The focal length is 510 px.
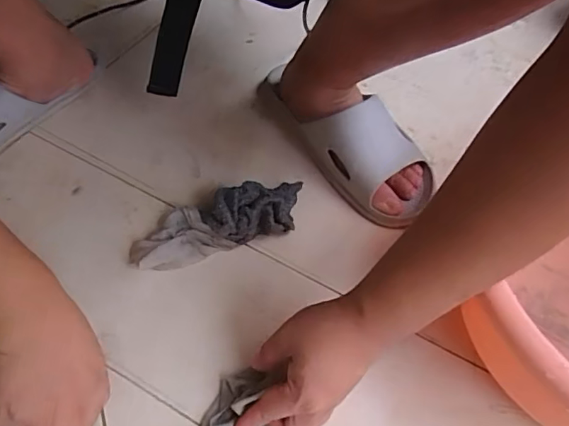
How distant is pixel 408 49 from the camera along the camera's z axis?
1.489 ft

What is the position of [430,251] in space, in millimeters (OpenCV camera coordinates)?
(85, 23, 314)

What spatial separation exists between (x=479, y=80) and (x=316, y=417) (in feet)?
1.689

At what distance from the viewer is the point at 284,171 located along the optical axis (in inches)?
22.50

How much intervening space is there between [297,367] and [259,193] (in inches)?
7.89

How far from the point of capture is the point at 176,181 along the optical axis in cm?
55.4

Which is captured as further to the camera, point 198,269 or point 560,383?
point 198,269

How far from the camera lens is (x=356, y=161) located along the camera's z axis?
550mm

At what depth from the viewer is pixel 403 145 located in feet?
1.879

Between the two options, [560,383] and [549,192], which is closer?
[549,192]

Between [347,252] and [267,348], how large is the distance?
182 millimetres

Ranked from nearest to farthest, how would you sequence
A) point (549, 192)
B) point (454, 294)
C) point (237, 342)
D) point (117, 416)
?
point (549, 192), point (454, 294), point (117, 416), point (237, 342)

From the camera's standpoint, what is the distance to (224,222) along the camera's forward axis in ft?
1.576

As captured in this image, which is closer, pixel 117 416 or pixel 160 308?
pixel 117 416

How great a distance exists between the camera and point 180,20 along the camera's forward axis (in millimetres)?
481

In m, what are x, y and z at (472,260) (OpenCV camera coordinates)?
(0.102, 0.026, 0.295)

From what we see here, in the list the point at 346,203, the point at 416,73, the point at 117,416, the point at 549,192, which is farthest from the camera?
the point at 416,73

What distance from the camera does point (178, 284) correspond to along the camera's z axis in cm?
48.0

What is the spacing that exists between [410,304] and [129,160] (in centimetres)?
38.0

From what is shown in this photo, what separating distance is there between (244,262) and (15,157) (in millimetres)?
296

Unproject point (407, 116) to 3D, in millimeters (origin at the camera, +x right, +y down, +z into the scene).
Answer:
(151, -120, 662)

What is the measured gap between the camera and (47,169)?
0.543 metres

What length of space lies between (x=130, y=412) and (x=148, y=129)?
336 millimetres
